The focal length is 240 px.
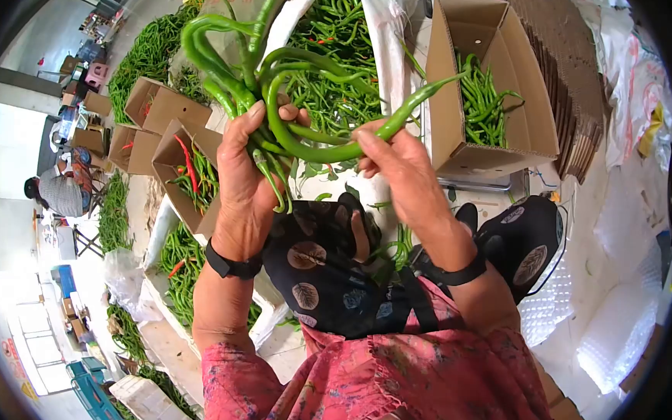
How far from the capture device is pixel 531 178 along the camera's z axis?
23.70 inches

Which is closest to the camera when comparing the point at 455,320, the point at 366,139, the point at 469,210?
the point at 366,139

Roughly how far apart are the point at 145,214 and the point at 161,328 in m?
0.651

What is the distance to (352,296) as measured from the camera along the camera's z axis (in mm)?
451

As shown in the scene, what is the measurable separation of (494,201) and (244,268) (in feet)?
2.475

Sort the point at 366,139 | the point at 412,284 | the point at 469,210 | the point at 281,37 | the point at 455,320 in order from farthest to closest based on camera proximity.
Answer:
the point at 469,210, the point at 281,37, the point at 412,284, the point at 455,320, the point at 366,139

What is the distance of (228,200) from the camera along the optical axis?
0.713 ft

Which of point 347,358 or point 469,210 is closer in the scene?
point 347,358

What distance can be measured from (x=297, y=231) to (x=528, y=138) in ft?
1.588

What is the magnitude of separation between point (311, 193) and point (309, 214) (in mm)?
445

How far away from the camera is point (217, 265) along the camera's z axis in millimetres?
243

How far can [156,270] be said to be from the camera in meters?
0.827

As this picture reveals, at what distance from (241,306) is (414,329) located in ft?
0.889

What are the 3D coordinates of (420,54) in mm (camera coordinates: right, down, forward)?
(327, -574, 708)

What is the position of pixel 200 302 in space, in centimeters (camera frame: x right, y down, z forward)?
(-17.7, 12.6, 26.0)

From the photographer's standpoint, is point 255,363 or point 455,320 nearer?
point 255,363

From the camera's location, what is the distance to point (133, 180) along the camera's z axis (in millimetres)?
1159

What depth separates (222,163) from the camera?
197 millimetres

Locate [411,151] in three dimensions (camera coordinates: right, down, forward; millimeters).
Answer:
(77, -59, 228)

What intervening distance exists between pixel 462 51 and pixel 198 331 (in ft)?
2.704

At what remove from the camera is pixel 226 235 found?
23.5 cm

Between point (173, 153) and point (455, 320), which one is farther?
point (173, 153)

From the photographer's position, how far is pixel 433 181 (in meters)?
0.219
